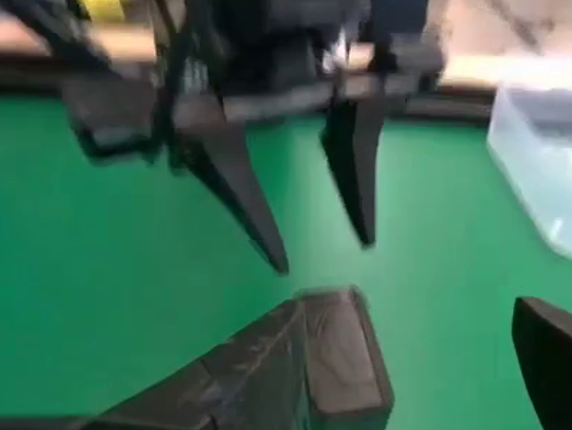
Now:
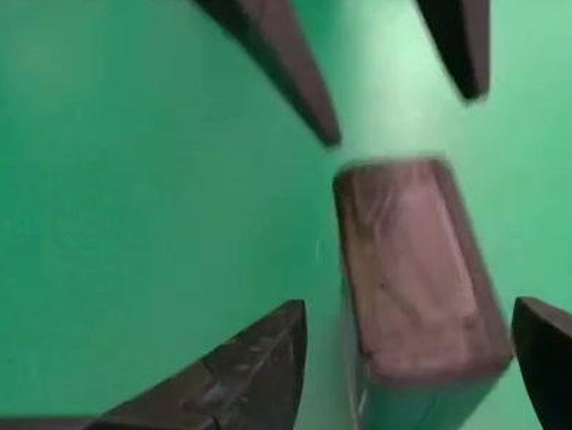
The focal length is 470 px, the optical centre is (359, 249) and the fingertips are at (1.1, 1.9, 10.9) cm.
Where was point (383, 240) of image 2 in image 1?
[321, 338]
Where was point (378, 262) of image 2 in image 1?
[319, 350]
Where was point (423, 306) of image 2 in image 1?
[346, 375]
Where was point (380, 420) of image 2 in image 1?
out of view
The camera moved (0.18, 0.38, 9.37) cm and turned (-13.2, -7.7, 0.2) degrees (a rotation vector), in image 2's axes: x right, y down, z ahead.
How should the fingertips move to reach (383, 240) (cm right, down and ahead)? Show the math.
Match in image 1: (321, 338)
Lens distortion: too large to triangulate
Depth ≈ 9.6 cm
Right of the camera = (x − centre x) × depth ÷ focal length = (383 − 359) × 9.6 ÷ 470 = 0.5 cm
Down from the camera = (y − centre y) × depth ÷ focal length = (240 − 249) × 9.6 ÷ 470 = -0.2 cm
Offset = (right, down, depth) − fingertips = (0.5, -0.2, 9.6) − (1.1, 1.9, 10.9) = (-0.6, -2.1, -1.3) cm
Between the fingers? no
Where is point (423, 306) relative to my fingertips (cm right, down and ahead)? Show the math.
Match in image 1: (346, 375)
Lens distortion: too large to triangulate
Depth ≈ 8.9 cm
Right of the camera = (x − centre x) × depth ÷ focal length = (423 − 359) × 8.9 ÷ 470 = 1.2 cm
Down from the camera = (y − centre y) × depth ÷ focal length = (306 − 249) × 8.9 ÷ 470 = 1.1 cm
Offset = (right, down, depth) − fingertips = (1.2, 1.1, 8.9) − (1.1, 1.9, 10.9) = (0.1, -0.8, -2.0) cm
Between the fingers? maybe
